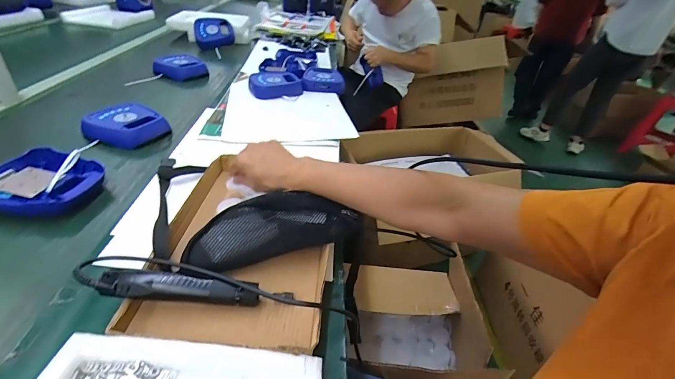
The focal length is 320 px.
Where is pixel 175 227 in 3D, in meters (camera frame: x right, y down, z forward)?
(-0.263, 0.062, 0.525)

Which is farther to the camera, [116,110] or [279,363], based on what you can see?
[116,110]

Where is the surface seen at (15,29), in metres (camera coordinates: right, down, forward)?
(-1.447, -0.721, 1.457)

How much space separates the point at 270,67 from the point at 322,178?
82.8 centimetres

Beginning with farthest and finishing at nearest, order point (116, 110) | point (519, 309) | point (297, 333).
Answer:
point (519, 309) > point (116, 110) > point (297, 333)

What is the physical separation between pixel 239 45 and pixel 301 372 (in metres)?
1.446

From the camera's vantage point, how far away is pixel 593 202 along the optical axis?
308mm

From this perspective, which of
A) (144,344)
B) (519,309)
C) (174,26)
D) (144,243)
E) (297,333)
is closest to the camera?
(144,344)

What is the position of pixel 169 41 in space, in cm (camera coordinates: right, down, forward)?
(-74.4, -65.7, 144.0)

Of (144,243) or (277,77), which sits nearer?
(144,243)

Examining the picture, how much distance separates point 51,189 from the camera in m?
0.598

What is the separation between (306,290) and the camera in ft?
1.633

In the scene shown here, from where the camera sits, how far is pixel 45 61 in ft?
5.239

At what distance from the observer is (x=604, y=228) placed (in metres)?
0.287

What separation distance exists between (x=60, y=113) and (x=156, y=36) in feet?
2.073

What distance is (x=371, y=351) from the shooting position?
41.12 inches

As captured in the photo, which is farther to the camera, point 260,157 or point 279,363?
point 260,157

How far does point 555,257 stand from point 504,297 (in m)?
0.953

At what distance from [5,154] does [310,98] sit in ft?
2.808

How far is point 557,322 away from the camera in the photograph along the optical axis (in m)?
0.983

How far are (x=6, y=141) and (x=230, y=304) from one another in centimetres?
88.5

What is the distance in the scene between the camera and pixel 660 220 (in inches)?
10.10

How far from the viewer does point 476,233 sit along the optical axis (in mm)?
399
